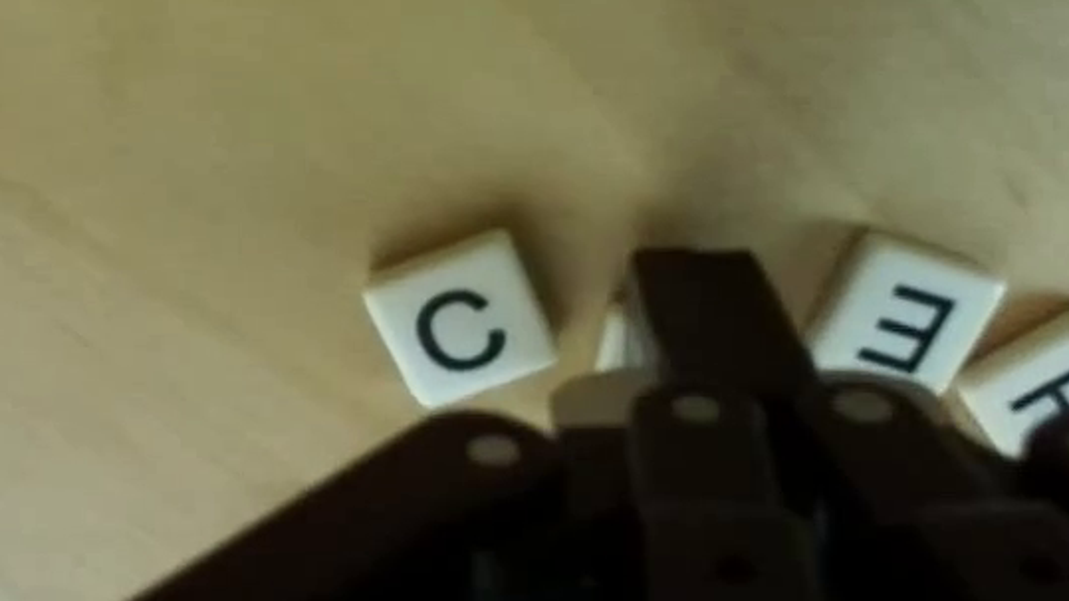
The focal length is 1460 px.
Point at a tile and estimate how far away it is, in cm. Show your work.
Position in the image: (463, 320)
Edge pixels: (388, 349), (534, 293)
Apparent size = √((534 − 388)² + (349 − 293)²) = 156 px
Real size ≈ 1.9 cm
Distance from the camera = focal length × real size / apparent size = 1460 × 1.9 / 156 = 17.8 cm
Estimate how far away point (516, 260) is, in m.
0.17
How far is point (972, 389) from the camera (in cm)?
17.9
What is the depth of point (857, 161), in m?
0.17
